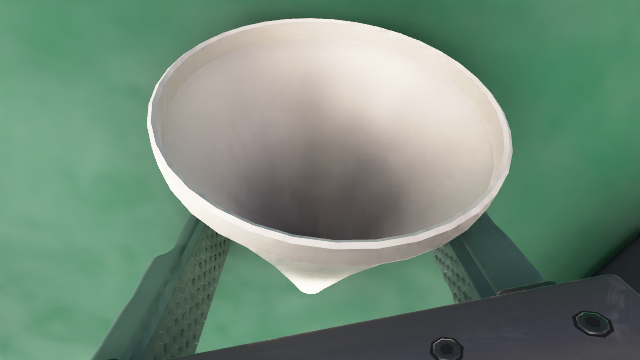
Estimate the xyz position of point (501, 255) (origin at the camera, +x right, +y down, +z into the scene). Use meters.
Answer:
(0.042, 0.017, 0.087)

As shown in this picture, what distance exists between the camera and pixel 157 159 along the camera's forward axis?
0.249ft

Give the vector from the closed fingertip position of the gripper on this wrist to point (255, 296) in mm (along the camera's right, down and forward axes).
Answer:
(-27, 43, 20)

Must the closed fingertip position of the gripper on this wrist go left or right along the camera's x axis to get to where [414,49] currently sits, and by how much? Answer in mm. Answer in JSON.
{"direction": "right", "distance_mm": 32}

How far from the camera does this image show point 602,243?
165mm

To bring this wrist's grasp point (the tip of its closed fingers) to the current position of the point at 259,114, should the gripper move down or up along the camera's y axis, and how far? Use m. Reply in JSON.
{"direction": "up", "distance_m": 0.032}

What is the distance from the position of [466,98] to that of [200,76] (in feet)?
0.249

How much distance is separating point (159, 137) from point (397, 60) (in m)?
0.078

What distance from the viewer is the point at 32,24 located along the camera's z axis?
122 mm

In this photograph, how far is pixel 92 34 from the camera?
12.4 cm

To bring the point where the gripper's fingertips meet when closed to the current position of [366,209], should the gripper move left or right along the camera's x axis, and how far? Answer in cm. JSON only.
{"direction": "right", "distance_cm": 2.0}

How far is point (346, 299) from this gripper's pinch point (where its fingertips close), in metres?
0.052

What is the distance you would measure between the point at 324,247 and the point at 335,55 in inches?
3.23

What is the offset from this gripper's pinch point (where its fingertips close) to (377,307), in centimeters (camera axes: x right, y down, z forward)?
(3.0, 4.9, 2.5)

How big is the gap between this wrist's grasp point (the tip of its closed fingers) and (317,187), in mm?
10

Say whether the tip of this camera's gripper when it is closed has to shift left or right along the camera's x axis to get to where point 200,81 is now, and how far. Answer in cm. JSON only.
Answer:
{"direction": "left", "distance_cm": 3.1}

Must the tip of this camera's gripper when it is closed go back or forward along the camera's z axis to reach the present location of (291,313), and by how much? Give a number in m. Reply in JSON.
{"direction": "forward", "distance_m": 0.025}

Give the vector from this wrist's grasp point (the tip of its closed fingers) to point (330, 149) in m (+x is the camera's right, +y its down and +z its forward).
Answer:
(0.007, -0.022, -0.013)

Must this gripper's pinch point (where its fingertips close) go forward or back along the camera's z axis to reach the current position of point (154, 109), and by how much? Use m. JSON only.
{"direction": "back", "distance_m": 0.068}

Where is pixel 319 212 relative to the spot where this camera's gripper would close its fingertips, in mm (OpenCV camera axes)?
(3, 2, -1)
